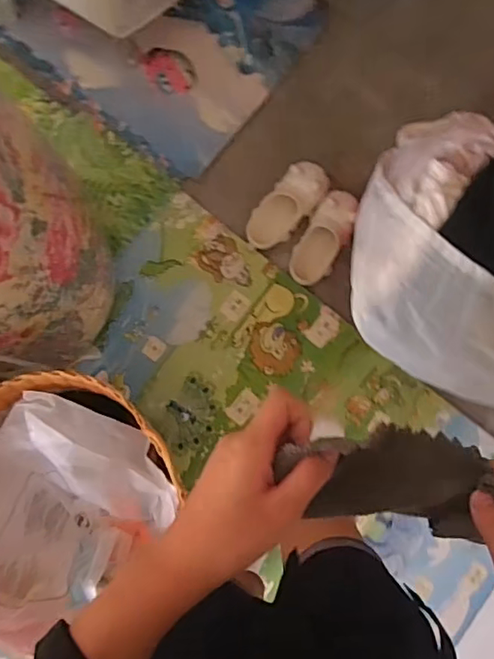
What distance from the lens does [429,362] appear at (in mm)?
979

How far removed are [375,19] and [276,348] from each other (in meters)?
0.909

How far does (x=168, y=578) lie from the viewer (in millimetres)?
313

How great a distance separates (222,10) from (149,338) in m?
0.804

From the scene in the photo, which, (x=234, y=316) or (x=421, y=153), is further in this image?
(x=234, y=316)

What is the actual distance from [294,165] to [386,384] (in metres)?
0.548

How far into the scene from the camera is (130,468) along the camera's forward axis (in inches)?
36.57

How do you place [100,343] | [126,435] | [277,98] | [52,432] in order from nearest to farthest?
1. [52,432]
2. [126,435]
3. [100,343]
4. [277,98]

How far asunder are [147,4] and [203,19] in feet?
0.583

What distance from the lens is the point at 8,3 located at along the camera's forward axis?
4.382 ft

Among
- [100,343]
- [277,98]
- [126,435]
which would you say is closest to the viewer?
[126,435]

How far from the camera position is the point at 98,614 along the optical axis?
0.990 ft

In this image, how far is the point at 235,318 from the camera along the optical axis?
130.1cm

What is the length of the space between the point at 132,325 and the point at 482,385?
75.6 cm

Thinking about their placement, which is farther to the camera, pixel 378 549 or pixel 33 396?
pixel 378 549

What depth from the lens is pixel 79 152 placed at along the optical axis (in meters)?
1.328

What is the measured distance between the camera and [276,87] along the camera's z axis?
1.422 metres

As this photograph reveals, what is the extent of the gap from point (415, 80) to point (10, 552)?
1.413 meters

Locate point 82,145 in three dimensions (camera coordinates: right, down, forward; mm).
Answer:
(-371, -411, 1331)

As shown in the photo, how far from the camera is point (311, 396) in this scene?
4.198 feet

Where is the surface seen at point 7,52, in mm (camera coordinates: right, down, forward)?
(-538, -618, 1350)

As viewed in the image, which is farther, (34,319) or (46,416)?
(34,319)

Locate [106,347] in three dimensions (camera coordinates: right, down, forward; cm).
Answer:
(-31.0, 4.4, 126.2)
